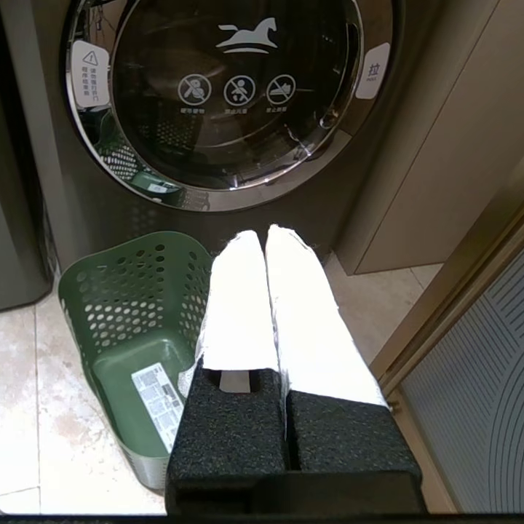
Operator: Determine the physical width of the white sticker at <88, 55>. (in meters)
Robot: Just about 0.054 meters.
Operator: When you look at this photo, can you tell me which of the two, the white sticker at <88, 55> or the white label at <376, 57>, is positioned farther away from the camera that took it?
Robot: The white label sits farther back.
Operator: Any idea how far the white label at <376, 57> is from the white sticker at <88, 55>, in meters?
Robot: Somewhere around 0.453 meters.
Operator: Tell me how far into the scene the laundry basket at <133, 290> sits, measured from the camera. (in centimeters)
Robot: About 93.9 centimeters.
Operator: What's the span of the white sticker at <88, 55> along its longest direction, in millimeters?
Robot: around 91 millimeters
